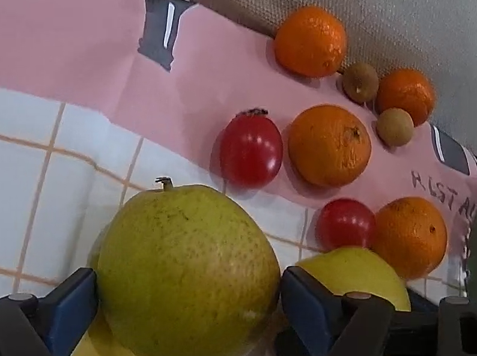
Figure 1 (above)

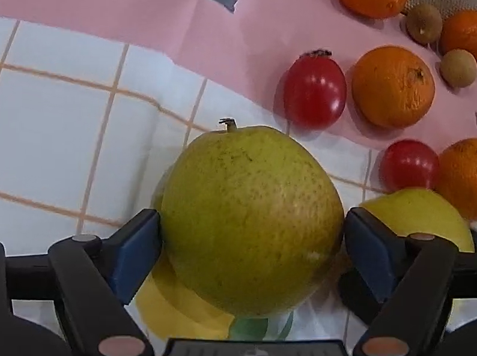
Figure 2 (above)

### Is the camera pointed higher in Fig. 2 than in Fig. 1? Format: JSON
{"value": "no"}

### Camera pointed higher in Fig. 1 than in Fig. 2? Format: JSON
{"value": "yes"}

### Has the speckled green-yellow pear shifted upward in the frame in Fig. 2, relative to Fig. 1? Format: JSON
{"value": "yes"}

